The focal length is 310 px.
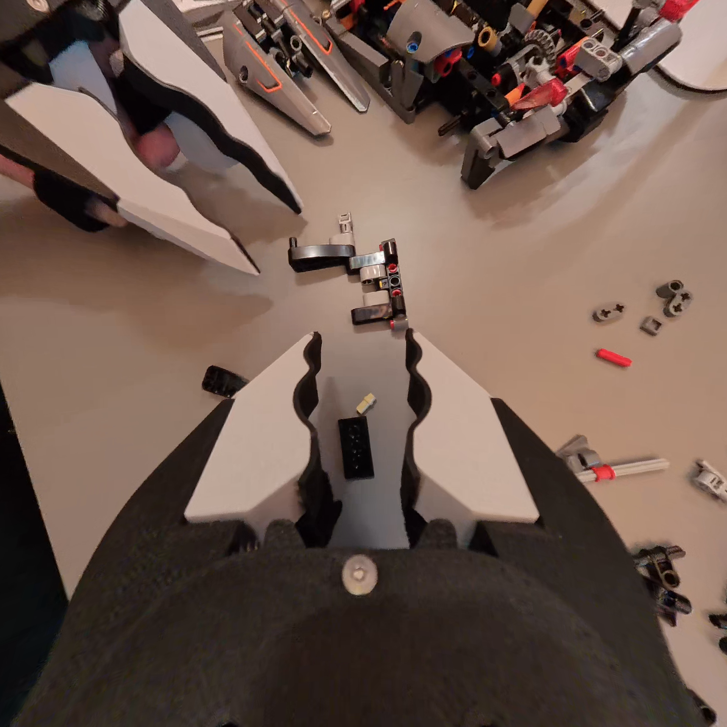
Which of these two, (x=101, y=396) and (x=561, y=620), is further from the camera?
(x=101, y=396)

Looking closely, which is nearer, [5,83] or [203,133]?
[5,83]

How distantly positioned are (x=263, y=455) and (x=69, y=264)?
9.61 inches

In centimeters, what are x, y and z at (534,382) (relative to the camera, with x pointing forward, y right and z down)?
(16.6, 9.3, 1.0)

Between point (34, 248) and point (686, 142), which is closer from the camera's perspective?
point (686, 142)

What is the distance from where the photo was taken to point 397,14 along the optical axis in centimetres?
16.4

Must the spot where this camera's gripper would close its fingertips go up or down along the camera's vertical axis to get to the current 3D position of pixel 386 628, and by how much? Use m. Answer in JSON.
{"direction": "down", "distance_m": 0.053}

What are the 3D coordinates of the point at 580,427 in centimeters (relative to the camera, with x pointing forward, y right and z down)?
(16.0, 11.3, 3.3)

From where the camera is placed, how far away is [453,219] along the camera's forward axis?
0.188 meters

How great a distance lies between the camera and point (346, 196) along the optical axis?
0.199 m

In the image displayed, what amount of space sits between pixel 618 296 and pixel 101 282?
32.2 cm

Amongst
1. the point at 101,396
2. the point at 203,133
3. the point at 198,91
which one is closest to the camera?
the point at 198,91

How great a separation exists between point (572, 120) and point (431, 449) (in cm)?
20.0

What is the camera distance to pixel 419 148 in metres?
0.199

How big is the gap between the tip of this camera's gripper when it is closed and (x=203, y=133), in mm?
143

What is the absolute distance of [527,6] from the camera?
17.4 cm

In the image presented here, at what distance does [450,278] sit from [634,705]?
0.564 feet

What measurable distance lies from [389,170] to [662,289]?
6.70 inches

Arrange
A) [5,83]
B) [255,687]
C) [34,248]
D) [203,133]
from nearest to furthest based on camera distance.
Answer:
[255,687]
[5,83]
[203,133]
[34,248]

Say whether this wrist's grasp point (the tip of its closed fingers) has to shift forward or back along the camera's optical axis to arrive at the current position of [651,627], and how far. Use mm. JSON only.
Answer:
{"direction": "back", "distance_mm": 105}

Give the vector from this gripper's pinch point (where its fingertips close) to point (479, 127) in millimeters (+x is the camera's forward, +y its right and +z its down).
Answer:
(8, 60, -109)

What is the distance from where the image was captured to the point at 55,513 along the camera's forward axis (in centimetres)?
18.2

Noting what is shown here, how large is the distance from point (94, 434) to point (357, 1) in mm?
323

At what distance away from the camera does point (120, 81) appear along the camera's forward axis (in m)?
0.149

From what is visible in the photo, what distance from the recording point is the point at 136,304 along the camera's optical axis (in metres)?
0.201

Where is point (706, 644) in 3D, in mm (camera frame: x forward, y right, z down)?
(138, 155, 127)

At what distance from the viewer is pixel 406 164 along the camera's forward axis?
198 millimetres
